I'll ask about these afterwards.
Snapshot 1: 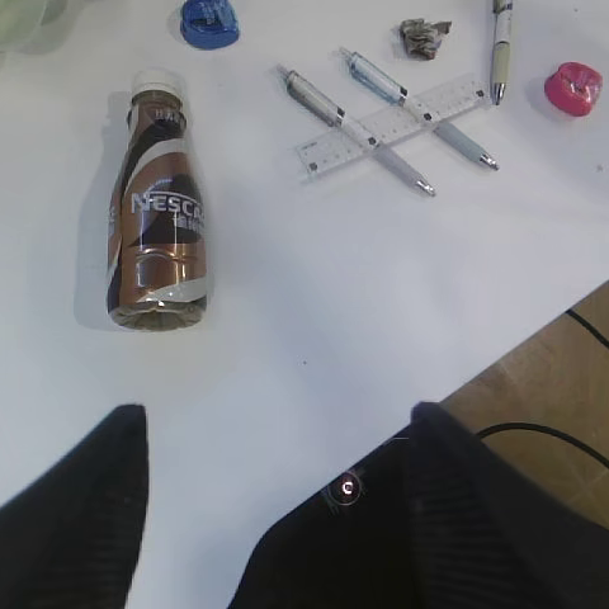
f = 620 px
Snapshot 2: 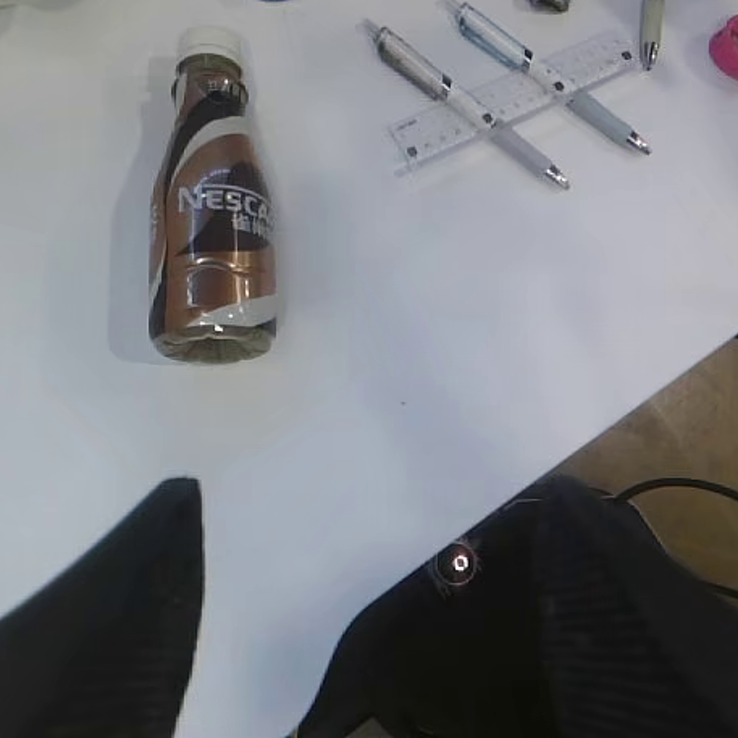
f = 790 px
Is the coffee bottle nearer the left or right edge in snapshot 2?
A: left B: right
A
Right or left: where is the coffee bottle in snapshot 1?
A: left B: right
A
